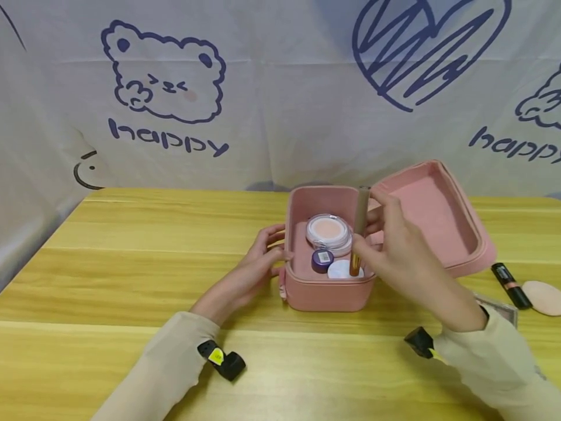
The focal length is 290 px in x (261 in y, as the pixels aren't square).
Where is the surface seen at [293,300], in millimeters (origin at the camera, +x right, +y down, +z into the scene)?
(18, 140, 413)

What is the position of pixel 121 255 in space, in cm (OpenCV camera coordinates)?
(-27.4, 8.6, 52.0)

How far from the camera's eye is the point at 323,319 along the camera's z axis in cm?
41.6

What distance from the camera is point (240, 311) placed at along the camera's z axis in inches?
17.13

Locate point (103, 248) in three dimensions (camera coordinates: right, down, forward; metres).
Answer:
(-0.309, 0.075, 0.533)

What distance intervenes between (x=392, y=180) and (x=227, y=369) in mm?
371

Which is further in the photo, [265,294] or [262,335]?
[265,294]

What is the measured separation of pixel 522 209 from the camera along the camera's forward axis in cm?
55.9

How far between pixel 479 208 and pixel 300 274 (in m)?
0.410

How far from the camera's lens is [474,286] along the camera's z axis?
45.0 centimetres

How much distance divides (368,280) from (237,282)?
162mm

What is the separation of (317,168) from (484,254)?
336 millimetres

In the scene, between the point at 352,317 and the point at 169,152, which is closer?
the point at 352,317

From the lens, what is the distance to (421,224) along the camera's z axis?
0.401m

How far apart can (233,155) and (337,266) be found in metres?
0.298

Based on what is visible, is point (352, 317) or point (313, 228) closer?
point (352, 317)

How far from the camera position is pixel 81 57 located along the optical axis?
1.410 feet

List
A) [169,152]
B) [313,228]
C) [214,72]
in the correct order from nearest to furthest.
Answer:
[214,72] → [313,228] → [169,152]

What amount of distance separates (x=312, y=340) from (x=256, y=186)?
0.357 metres

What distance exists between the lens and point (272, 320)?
1.376ft

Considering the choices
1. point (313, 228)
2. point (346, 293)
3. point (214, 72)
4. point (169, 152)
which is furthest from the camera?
point (169, 152)

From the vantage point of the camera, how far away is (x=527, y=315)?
400 mm

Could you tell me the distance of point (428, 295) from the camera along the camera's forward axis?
0.862 ft
